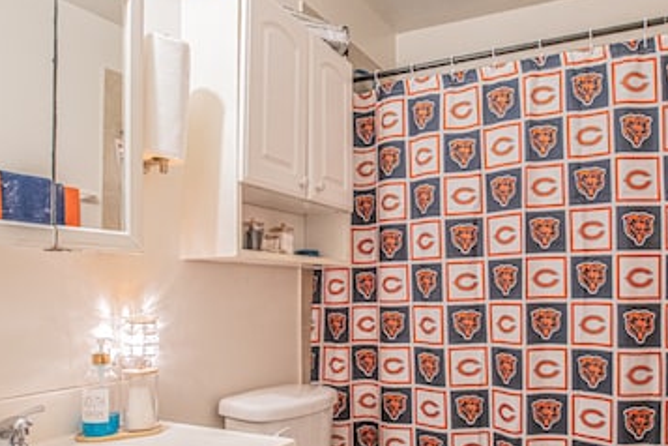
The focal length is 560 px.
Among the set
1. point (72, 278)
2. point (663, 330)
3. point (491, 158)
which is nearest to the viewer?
point (72, 278)

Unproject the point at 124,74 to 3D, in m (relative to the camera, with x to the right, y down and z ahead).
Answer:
(-0.47, -0.33, 1.34)

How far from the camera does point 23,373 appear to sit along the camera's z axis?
3.80 feet

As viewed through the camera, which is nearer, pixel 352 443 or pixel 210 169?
pixel 210 169

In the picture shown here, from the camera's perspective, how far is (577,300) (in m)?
1.67

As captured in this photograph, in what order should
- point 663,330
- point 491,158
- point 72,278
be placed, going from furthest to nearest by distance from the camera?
point 491,158 → point 663,330 → point 72,278

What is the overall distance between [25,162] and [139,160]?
9.6 inches

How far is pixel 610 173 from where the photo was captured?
1677 mm

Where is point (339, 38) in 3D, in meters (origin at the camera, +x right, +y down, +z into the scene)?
(0.03, -0.62, 2.01)

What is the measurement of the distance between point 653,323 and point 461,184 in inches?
28.8

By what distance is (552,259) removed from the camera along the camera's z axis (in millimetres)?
1721

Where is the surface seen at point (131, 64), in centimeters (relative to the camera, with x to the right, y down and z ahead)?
(-45, -35, 135)

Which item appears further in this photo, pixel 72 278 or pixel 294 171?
pixel 294 171

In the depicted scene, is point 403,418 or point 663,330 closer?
point 663,330

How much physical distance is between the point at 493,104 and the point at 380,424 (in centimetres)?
117

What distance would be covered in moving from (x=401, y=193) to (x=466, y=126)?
315 mm

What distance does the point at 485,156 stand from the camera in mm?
1859

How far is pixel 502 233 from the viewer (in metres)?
1.80

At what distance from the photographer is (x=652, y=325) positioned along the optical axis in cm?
157

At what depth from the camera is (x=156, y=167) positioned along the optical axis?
148cm

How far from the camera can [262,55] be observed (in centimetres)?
163

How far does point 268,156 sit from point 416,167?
58 cm

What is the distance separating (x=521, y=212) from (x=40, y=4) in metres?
1.37
